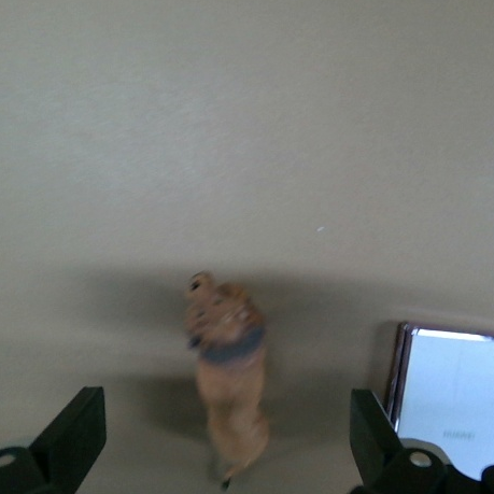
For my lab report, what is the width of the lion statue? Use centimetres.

roughly 3.2 cm

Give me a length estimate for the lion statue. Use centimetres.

roughly 9.3 cm

